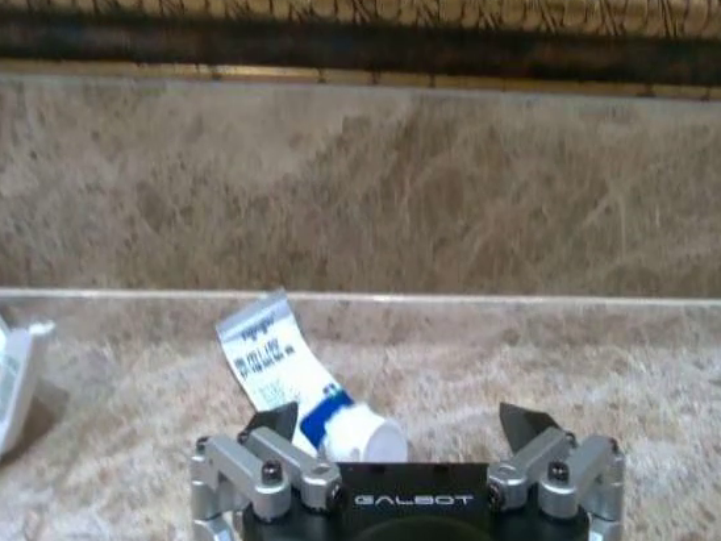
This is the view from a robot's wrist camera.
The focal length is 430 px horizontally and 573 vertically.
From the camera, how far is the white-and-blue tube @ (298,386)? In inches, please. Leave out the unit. 10.7
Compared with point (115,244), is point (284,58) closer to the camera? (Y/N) Y.
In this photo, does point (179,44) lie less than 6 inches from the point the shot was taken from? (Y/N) N.
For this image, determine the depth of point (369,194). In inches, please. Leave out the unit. 12.5
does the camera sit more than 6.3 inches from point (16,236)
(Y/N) Y.
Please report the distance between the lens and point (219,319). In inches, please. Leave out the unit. 12.7
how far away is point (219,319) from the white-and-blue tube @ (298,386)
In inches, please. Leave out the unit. 3.5
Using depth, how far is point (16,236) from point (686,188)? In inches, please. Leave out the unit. 20.0
